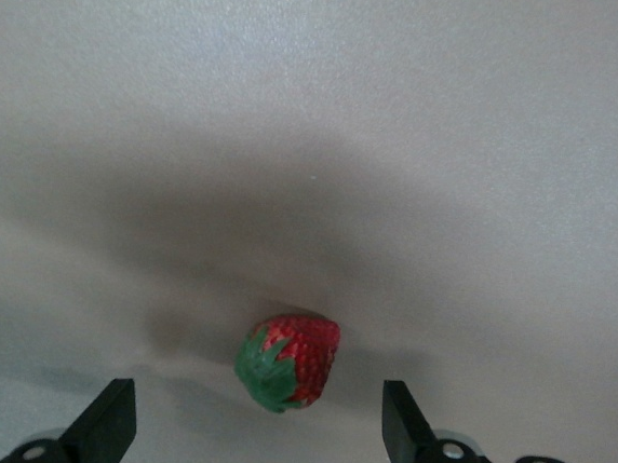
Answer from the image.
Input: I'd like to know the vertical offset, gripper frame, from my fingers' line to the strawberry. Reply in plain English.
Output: Shift 2.4 centimetres up to line up.
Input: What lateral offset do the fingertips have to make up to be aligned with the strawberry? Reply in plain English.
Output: For the strawberry: 1.0 centimetres right.
